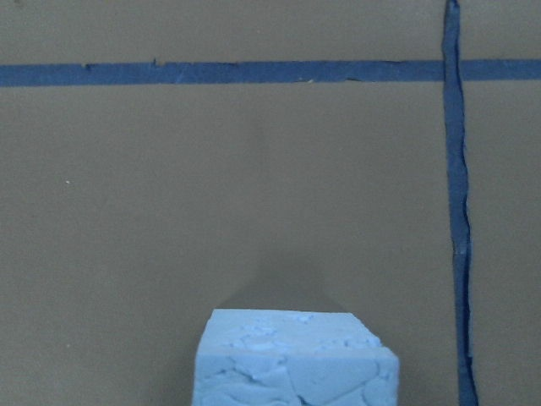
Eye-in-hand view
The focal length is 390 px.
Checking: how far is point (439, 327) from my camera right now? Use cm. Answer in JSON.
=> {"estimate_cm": 18.0}
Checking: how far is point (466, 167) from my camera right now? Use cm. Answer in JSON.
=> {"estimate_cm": 18.2}
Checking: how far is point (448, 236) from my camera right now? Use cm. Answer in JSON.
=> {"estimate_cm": 18.1}
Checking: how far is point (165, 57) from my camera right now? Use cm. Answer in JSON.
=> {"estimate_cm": 17.8}
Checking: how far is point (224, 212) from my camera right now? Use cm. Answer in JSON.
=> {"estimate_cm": 17.8}
